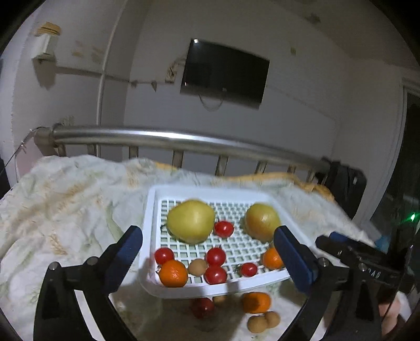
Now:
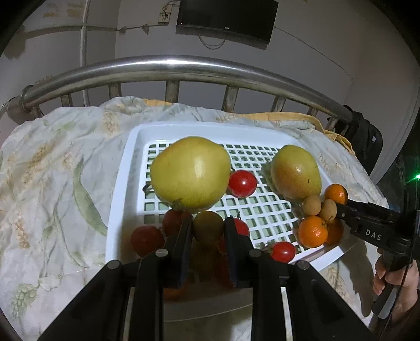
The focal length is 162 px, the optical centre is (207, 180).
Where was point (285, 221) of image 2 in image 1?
[254, 253]
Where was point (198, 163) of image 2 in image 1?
[196, 216]
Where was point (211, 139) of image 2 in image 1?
[205, 199]
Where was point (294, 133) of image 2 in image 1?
[272, 190]
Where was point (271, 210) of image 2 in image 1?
[244, 246]
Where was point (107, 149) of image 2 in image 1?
[132, 200]
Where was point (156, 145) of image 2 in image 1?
[167, 201]
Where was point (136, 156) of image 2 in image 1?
[154, 208]
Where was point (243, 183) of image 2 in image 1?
[224, 228]
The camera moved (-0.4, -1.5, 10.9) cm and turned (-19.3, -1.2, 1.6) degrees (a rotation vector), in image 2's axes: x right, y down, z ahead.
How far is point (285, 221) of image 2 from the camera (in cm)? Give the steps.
In image 1: (254, 253)
Lens distortion: too large to triangulate
Depth ~ 18.0 cm
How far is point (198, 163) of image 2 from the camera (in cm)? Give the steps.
In image 1: (196, 216)
Lens distortion: small
With the camera's turn undone = (196, 216) rotated by (19.3, 1.2, -1.6) degrees = (200, 161)
Parallax in x = 200 - 198 = 2 px, too small to triangulate
Depth ~ 13.2 cm
